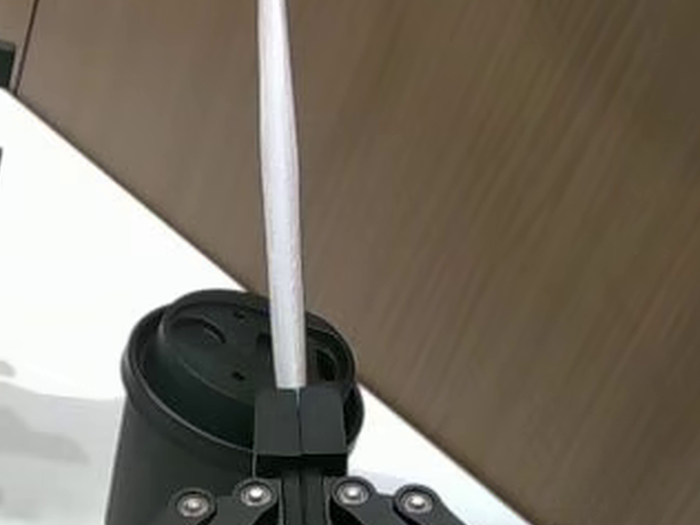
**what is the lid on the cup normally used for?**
it keeps the drink from spilling and helps it stay warm.

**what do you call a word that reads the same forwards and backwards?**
a palindrome

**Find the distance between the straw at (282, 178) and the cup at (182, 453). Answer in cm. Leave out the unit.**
14.0

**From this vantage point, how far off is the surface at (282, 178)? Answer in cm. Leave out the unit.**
17.9

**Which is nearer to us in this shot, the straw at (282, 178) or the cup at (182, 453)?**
straw

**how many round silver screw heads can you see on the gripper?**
there are four screw heads showing.

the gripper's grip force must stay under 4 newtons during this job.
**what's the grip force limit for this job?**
4 newtons

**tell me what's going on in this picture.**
a black gripper is holding a long thin white stick-like item upright, with a dark lidded cup on a white surface behind it and a brown wood-look panel in the background.

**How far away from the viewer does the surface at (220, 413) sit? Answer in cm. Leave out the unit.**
28.5

